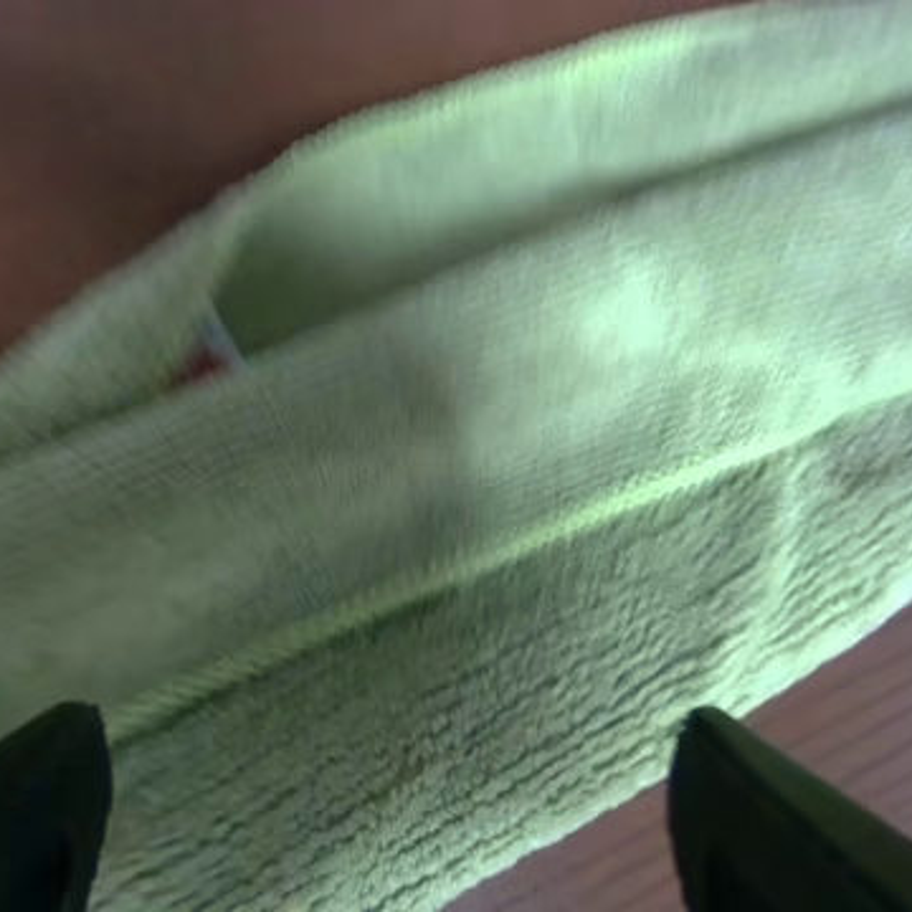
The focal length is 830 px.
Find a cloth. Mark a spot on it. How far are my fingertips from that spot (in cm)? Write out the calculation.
Where the fingertips would meet: at (372, 748), depth ≈ 9.5 cm
Cloth: at (697, 305), depth ≈ 14.9 cm
Forward = object depth - fingertip depth = 14.9 - 9.5 = 5.4 cm
Right of the fingertips ≈ 5.9 cm
Down from the fingertips ≈ -6.1 cm
Total distance = √(forward² + right² + down²) = √(5.4² + 5.9² + (-6.1)²) = 10.1 cm
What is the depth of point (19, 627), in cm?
12.4
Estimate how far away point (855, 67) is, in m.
0.190
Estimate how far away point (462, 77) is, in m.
0.179
